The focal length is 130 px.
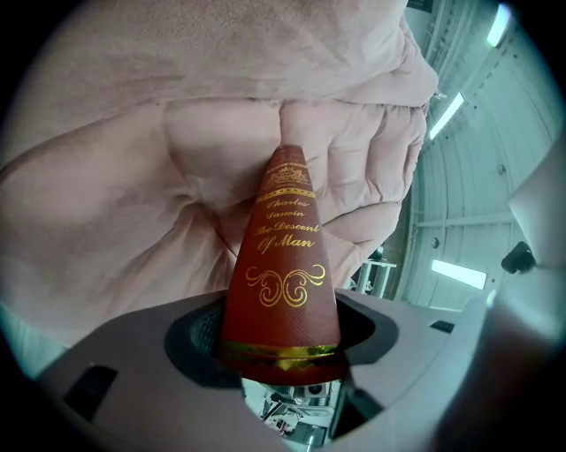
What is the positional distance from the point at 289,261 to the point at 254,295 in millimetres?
30

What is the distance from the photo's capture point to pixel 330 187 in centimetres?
37.6

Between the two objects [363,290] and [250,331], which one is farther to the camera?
[363,290]

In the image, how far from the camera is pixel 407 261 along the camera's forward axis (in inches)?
96.94

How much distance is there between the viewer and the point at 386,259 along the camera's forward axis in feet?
8.708

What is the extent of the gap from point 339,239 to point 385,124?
0.365m

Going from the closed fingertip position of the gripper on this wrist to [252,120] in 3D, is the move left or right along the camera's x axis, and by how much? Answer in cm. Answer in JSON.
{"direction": "left", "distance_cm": 4.4}

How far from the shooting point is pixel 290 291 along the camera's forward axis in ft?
0.238

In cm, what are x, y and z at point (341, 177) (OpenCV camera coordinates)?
(16.5, -13.8, 35.6)

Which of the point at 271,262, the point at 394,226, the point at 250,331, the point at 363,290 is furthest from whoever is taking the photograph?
the point at 363,290

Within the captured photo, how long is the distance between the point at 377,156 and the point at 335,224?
0.250 meters

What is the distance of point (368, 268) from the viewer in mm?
2384

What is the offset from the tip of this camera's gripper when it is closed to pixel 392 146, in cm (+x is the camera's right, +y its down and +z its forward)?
(30.3, -28.1, 18.1)

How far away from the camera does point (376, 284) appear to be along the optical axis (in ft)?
8.253

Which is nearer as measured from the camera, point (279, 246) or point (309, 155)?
point (279, 246)

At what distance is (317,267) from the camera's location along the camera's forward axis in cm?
8.6

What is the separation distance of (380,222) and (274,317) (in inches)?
20.75

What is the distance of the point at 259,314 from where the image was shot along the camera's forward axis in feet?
0.219

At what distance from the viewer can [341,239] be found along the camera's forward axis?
41.2 cm

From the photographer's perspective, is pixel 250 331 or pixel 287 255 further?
pixel 287 255

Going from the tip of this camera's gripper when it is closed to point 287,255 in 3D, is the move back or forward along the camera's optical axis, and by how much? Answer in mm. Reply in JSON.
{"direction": "back", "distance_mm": 23}

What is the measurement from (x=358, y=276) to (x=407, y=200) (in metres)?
2.190

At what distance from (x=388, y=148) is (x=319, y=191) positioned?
25.0 centimetres

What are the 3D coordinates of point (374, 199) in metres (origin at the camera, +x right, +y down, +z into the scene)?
(0.324, -0.092, 0.424)

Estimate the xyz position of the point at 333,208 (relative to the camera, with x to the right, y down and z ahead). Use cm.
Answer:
(14.9, -4.8, 39.0)

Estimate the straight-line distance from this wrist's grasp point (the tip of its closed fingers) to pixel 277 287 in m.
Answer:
0.041

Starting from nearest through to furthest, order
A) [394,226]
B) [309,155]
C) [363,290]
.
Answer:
[309,155]
[394,226]
[363,290]
